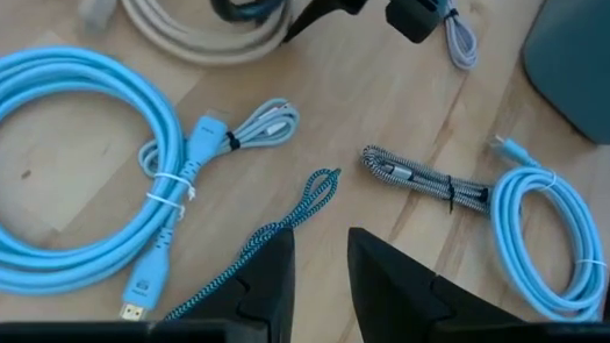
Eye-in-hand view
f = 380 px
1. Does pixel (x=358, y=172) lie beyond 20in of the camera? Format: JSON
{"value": false}
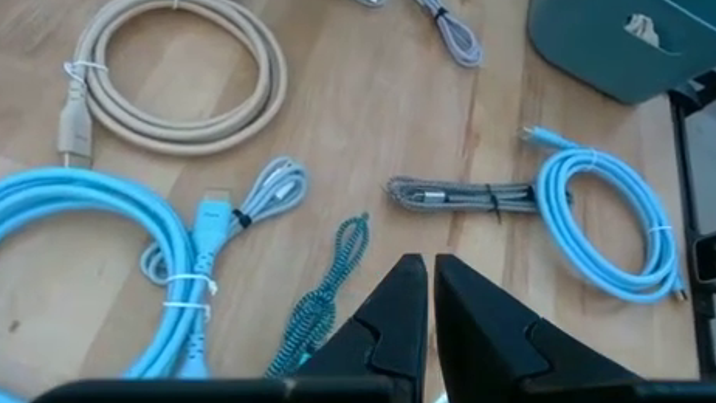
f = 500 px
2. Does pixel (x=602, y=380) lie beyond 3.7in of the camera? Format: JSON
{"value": false}
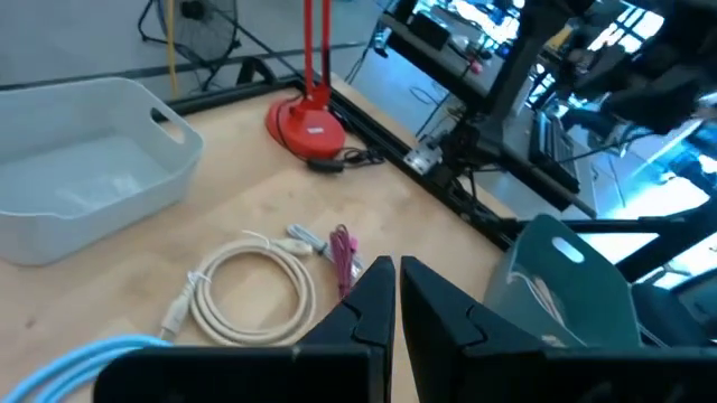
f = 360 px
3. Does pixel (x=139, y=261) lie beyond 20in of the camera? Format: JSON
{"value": false}
